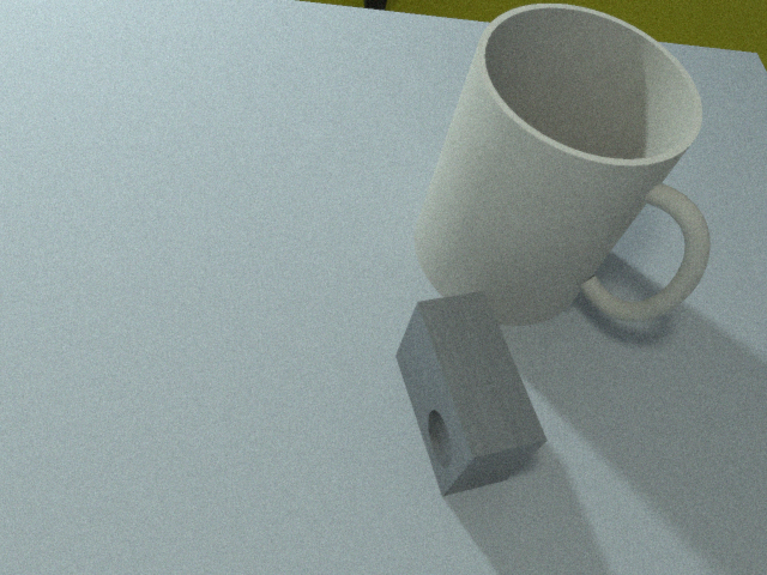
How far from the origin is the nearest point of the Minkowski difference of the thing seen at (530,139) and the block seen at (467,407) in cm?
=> Roughly 2.1 cm.
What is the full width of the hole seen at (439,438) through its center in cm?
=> Roughly 2.5 cm.
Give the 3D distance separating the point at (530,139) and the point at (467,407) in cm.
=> Roughly 10.9 cm.
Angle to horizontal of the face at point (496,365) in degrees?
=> Roughly 0°.
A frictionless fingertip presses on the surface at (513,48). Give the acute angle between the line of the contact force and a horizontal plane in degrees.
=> Roughly 0°.
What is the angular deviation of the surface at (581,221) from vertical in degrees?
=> Roughly 0°.
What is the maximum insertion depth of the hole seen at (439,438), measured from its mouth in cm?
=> Roughly 0.4 cm.
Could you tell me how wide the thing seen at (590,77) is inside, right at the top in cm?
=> Roughly 9.2 cm.
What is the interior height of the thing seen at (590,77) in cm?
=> Roughly 11.9 cm.
